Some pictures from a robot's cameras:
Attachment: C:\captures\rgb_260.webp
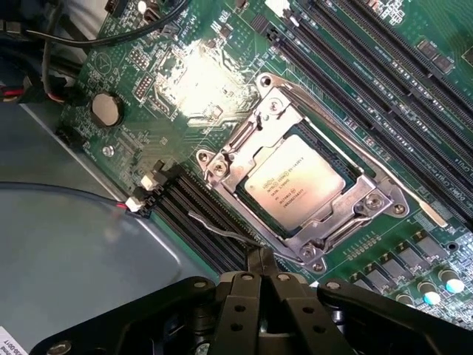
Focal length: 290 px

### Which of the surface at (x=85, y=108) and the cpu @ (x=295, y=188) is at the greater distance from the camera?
the surface at (x=85, y=108)

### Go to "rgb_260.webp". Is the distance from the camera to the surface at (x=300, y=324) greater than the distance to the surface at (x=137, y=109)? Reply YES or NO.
NO

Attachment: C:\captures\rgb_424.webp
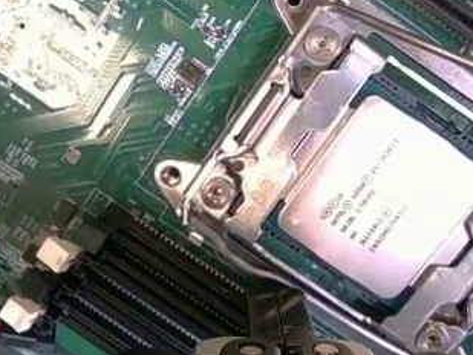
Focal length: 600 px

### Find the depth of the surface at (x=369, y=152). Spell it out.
fifteen centimetres

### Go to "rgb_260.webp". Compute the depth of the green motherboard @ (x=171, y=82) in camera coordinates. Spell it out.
seventeen centimetres

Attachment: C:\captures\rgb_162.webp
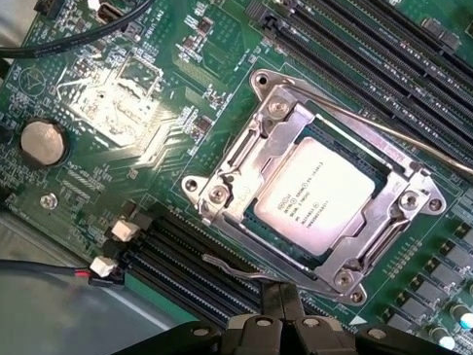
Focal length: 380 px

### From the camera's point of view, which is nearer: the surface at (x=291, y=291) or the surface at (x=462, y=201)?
the surface at (x=291, y=291)

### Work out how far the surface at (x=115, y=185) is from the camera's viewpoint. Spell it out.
eighteen centimetres

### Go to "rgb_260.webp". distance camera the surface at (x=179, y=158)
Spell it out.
eighteen centimetres

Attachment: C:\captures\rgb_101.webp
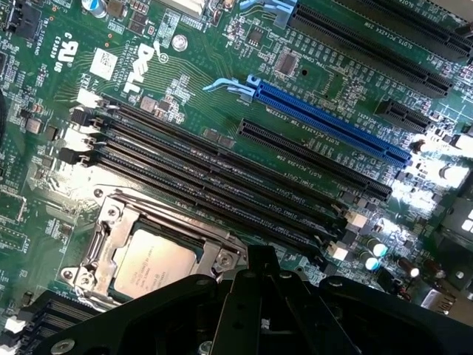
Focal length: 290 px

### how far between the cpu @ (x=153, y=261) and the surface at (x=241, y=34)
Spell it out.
thirteen centimetres

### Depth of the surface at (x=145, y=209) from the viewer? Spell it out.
sixteen centimetres

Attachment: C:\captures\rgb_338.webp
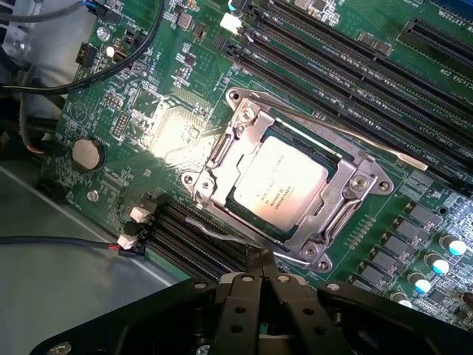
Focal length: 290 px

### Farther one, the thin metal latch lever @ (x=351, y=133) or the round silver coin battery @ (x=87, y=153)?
the round silver coin battery

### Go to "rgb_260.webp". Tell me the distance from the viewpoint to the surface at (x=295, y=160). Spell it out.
fifteen centimetres

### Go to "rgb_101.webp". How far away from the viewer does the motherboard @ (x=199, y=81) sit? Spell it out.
fifteen centimetres

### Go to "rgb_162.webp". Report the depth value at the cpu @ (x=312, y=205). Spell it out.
sixteen centimetres

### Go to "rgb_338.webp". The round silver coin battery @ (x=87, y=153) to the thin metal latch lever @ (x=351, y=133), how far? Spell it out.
sixteen centimetres

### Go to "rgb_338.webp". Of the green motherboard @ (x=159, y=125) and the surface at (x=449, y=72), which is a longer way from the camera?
the green motherboard @ (x=159, y=125)

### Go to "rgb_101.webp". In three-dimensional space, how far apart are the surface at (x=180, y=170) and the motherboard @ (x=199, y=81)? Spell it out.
five centimetres

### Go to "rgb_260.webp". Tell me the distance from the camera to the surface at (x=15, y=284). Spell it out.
thirteen centimetres

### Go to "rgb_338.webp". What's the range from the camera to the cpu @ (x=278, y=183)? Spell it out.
sixteen centimetres

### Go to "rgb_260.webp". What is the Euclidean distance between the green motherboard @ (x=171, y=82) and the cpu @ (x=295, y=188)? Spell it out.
nine centimetres

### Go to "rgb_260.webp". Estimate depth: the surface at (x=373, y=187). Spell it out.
fourteen centimetres

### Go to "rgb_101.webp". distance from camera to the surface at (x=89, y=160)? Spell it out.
fifteen centimetres

